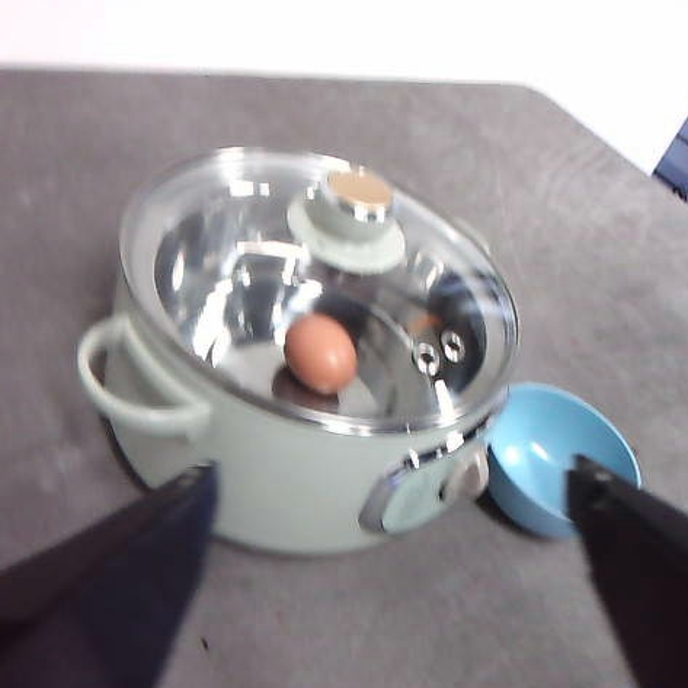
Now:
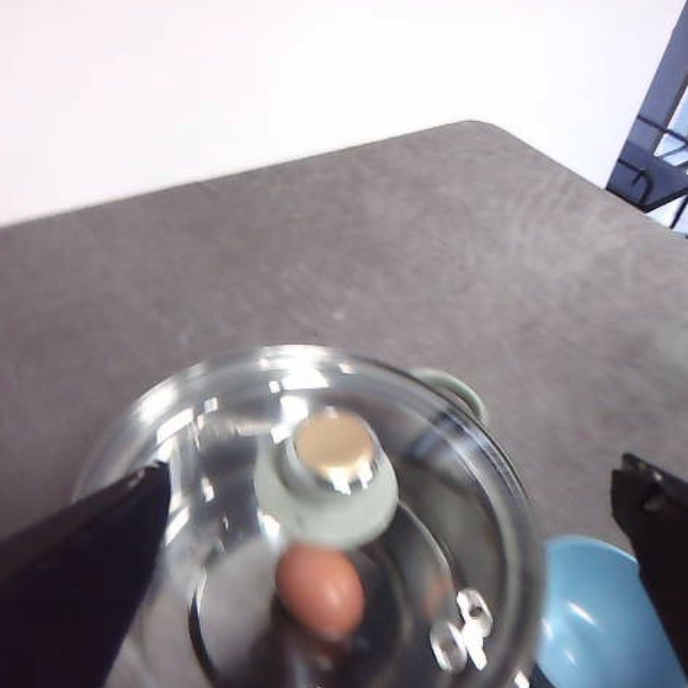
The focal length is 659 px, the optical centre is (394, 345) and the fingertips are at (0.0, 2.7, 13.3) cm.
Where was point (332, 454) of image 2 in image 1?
[357, 195]
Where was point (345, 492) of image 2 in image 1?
[362, 221]
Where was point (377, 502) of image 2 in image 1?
[384, 250]
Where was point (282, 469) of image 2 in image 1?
[313, 209]
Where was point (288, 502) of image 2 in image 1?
[314, 234]
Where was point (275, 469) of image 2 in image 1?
[307, 212]
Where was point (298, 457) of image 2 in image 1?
[329, 189]
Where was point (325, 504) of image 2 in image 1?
[344, 239]
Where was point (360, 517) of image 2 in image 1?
[368, 256]
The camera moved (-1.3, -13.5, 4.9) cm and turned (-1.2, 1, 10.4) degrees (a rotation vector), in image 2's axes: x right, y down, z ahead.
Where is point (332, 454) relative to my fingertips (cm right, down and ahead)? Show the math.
Match in image 1: (357, 195)
Lens distortion: small
Corrected for the turn = (357, 195) rotated by (1.2, -1, -10.4) degrees = (317, 191)
Disparity in y = 191 - 454 = -263 px
Pixels from centre = 191 - 345 = -154 px
Depth = (focal length * move down - pixels from centre * move ahead) / disparity = (659 * (-13.5) - (-154) * 4.9) / (-263) = (-8896.5 - (-754.6)) / (-263) = -8141.9 / (-263) = 31.0 cm
Right of the camera = (x - centre x) * depth / focal length = (332 - 394) * 31.0 / 659 = -2.9 cm
Down from the camera = (y - centre y) * depth / focal length = (454 - 345) * 31.0 / 659 = 5.1 cm
Offset = (right, down, depth) - fingertips = (-2.9, 5.1, 31.0) - (0.0, 2.7, 13.3) = (-2.9, 2.4, 17.7) cm
Would closing now pinch that exact spot? no
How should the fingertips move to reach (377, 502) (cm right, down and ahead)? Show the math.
Match in image 1: (384, 250)
Lens distortion: small
Corrected for the turn = (384, 250) rotated by (1.2, -1, -10.4) degrees = (354, 240)
Disparity in y = 240 - 502 = -262 px
Pixels from centre = 240 - 345 = -105 px
Depth = (focal length * move down - pixels from centre * move ahead) / disparity = (659 * (-13.5) - (-105) * 4.9) / (-262) = (-8896.5 - (-514.5)) / (-262) = -8382 / (-262) = 32.0 cm
Right of the camera = (x - centre x) * depth / focal length = (377 - 394) * 32.0 / 659 = -0.8 cm
Down from the camera = (y - centre y) * depth / focal length = (502 - 345) * 32.0 / 659 = 7.6 cm
Offset = (right, down, depth) - fingertips = (-0.8, 7.6, 32.0) - (0.0, 2.7, 13.3) = (-0.8, 4.9, 18.7) cm
Would closing now pinch that exact spot? no
